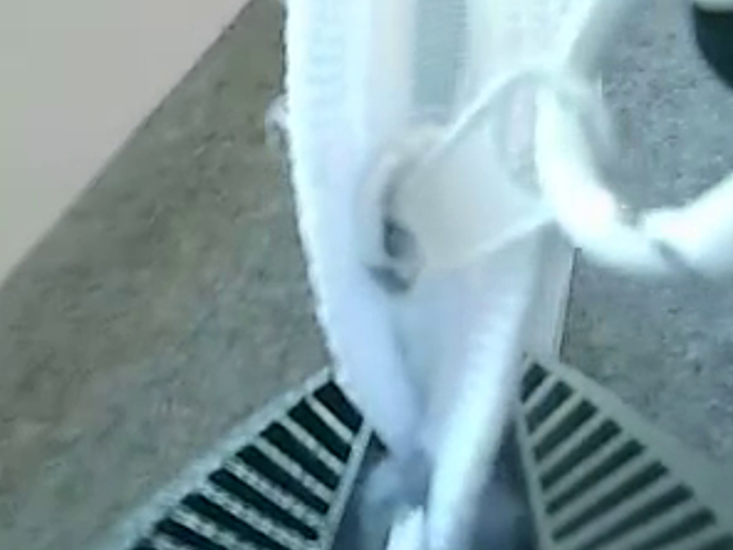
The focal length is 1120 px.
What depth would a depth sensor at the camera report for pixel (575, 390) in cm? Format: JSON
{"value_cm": 11.1}
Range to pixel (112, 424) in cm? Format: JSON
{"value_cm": 40.5}
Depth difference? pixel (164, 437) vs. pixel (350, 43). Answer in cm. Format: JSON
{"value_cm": 27.3}
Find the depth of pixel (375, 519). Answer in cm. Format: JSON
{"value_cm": 11.1}
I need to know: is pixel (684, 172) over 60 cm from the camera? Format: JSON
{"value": false}
